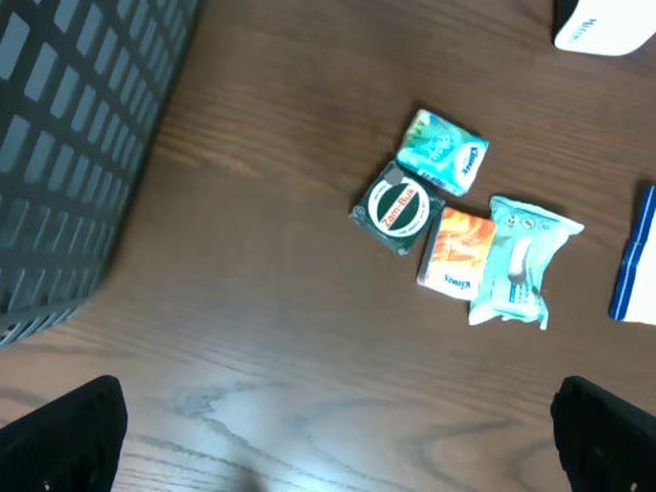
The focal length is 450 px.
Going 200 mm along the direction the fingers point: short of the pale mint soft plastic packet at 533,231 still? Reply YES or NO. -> YES
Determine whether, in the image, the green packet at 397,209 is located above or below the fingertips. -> The green packet at 397,209 appears above the fingertips in the image.
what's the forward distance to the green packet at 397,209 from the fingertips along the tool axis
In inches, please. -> Looking down the gripper's axis, the fingertips are behind the green packet at 397,209 by 12.0 in.
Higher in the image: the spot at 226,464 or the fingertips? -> The fingertips are higher in the image.
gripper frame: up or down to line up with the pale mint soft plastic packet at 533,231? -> In the end effector's frame, pointing straight at the pale mint soft plastic packet at 533,231 requires the gripper to move down.
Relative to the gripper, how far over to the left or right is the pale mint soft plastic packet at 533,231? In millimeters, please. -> To be in line with the pale mint soft plastic packet at 533,231, the fingertips should slide 179 mm right.
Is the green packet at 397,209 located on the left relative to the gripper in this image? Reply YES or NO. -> NO
